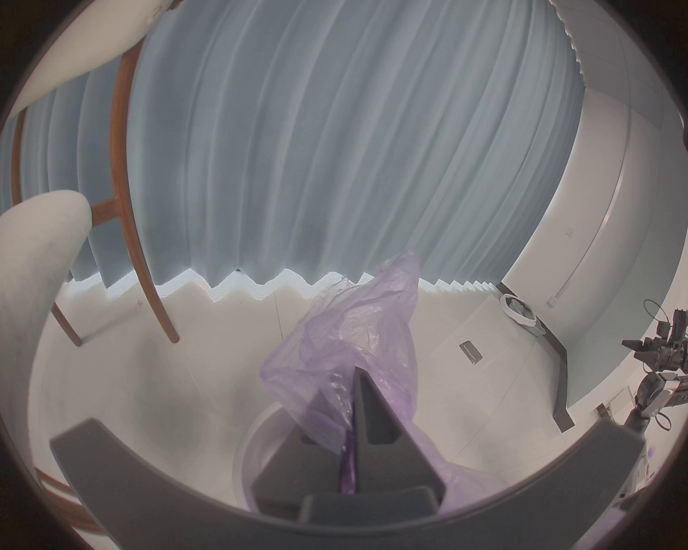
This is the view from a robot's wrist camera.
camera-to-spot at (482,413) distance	506 mm
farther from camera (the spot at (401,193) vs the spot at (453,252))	the spot at (453,252)
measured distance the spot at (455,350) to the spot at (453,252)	630 mm
